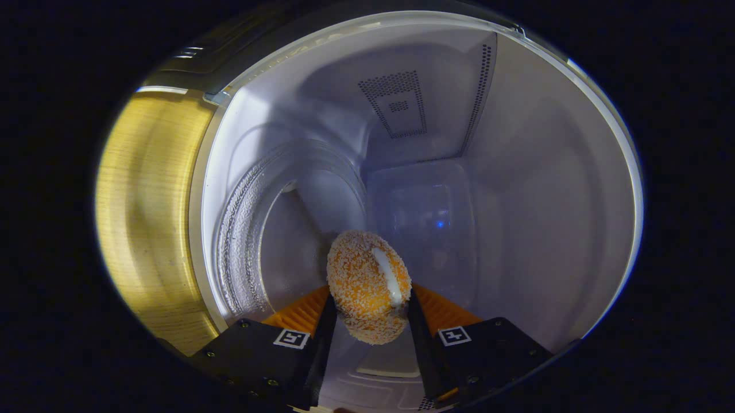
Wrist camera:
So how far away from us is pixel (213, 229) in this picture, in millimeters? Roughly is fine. approx. 73 mm
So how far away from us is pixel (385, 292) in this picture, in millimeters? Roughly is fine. approx. 105 mm
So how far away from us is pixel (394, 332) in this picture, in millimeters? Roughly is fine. approx. 104 mm
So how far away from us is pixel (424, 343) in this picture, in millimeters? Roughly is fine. approx. 68 mm
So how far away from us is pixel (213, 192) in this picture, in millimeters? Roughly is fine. approx. 73 mm
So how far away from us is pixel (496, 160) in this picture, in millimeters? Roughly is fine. approx. 197 mm
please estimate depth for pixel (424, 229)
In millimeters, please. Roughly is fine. approx. 372 mm
